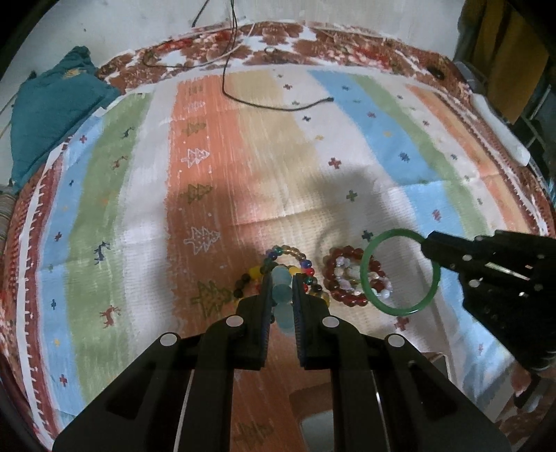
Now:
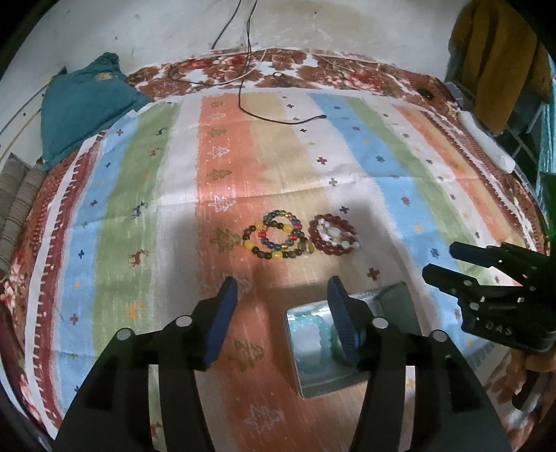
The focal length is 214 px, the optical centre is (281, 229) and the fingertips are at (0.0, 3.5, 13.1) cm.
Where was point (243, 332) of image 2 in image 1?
[247, 415]
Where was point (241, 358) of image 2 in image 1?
[248, 437]
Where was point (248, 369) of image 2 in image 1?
[256, 446]
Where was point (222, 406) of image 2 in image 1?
out of view
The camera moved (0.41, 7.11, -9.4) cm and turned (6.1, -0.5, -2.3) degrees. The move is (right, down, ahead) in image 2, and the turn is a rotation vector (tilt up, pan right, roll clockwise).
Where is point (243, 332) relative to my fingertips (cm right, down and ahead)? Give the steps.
In image 1: (247, 415)
Lens distortion: too large to triangulate
Depth ≈ 21.9 cm
Right of the camera ≈ -4.3 cm
Down from the camera ≈ 11.7 cm
Offset = (right, down, depth) - fingertips = (-4.3, 11.7, 21.9) - (0.0, 3.5, 13.1) = (-4.3, 8.2, 8.8) cm
Is that point where the fingertips would close? no
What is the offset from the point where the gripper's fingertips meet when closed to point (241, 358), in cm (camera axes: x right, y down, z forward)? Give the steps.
In image 1: (248, 437)
Lens distortion: too large to triangulate
Depth ≈ 20.2 cm
Right of the camera ≈ -4.4 cm
Down from the camera ≈ 14.2 cm
Offset = (right, down, depth) - fingertips = (-4.4, 14.2, 20.2) - (0.0, 3.5, 13.1) = (-4.4, 10.7, 7.1) cm
Is that point where the fingertips would close? no
